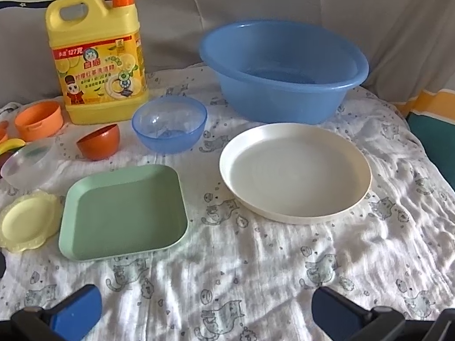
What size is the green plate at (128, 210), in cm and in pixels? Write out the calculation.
True size ≈ 14.6 cm
Opposite edges: (61, 222), (183, 202)
Apparent size = √((183 − 61)² + (222 − 202)²) = 124 px
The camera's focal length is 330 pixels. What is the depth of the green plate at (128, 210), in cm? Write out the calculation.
Distance from the camera = focal length × true size ÷ apparent size = 330 × 14.6 ÷ 124 = 38.9 cm
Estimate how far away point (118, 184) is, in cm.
41.1
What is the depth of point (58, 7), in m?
0.408
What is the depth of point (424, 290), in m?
0.266
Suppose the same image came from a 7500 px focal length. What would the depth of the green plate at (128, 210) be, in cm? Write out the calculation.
Distance from the camera = focal length × true size ÷ apparent size = 7500 × 14.6 ÷ 124 = 883.1 cm
